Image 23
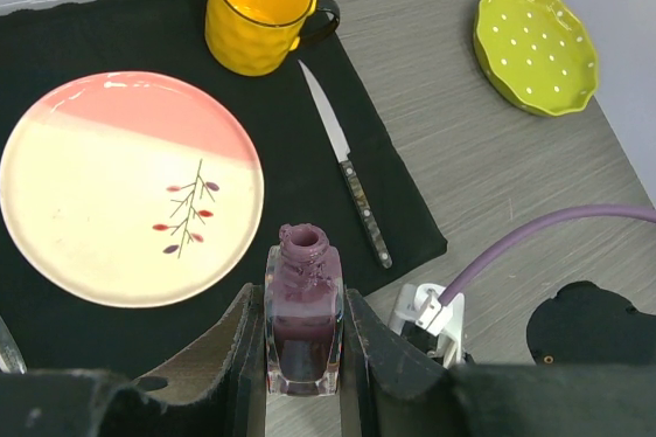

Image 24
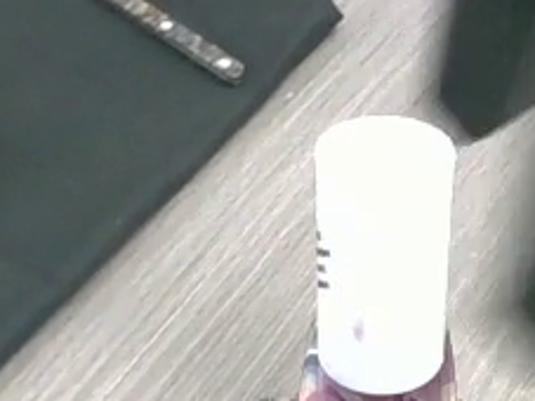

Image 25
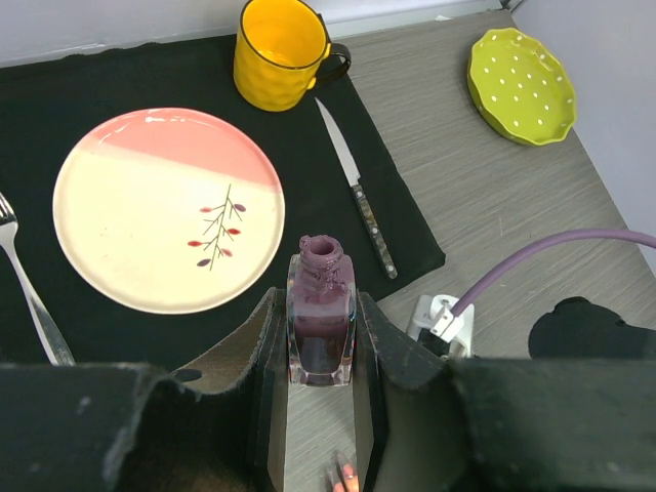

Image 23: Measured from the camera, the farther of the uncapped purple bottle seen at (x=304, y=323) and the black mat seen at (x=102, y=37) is the black mat.
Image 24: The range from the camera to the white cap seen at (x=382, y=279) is 10 cm.
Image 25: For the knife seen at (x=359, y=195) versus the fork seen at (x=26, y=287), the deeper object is the knife.
